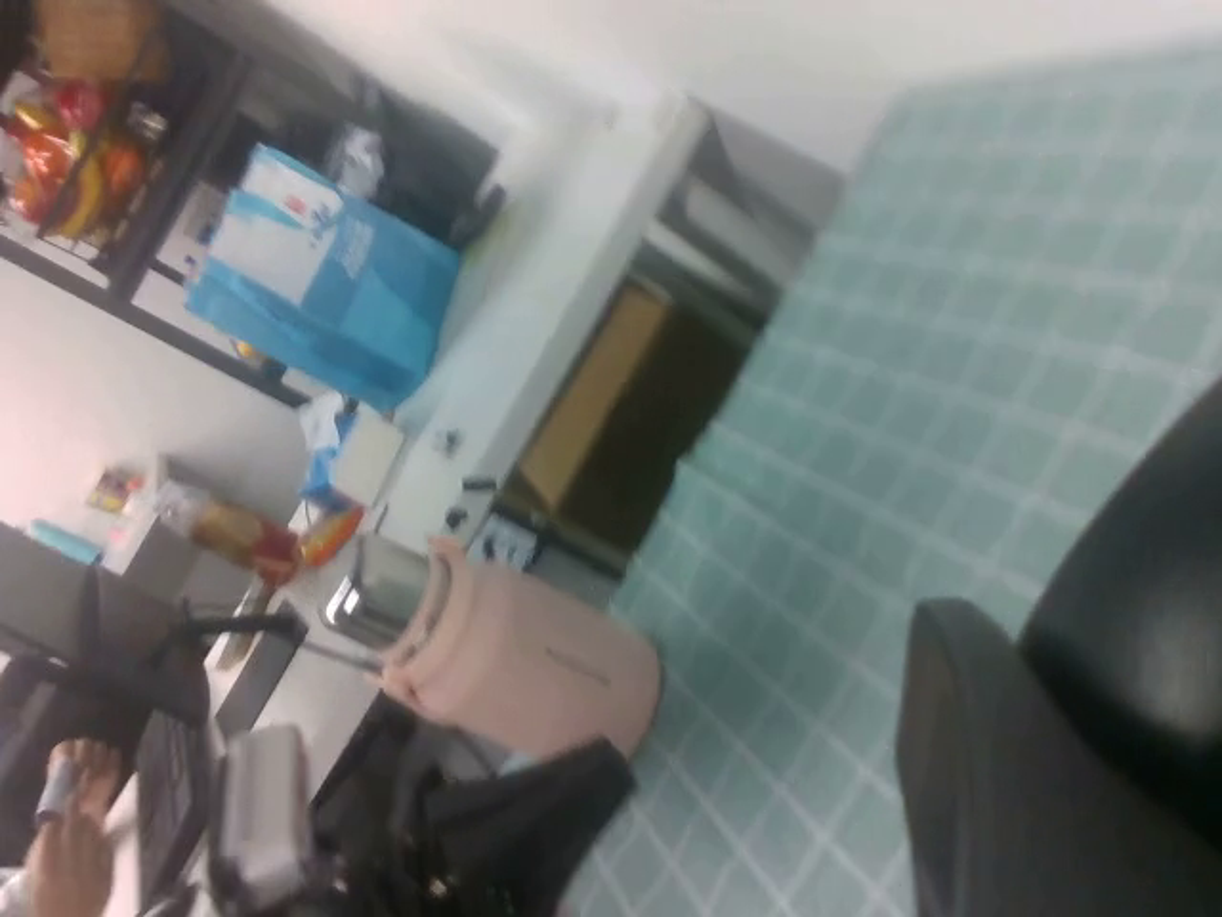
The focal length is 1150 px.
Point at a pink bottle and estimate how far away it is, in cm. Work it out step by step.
Location: (503, 658)
Edge pixels: (413, 618), (649, 722)
Span in the image = sqrt((649 - 413)^2 + (722 - 618)^2) = 258 px
Physical span ≈ 18.2 cm
Distance from the camera = focal length * physical span / span in the image = 1150 * 18.2 / 258 = 81.1 cm
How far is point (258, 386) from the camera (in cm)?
221.7
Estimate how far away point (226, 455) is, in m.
3.949
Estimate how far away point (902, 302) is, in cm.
81.3
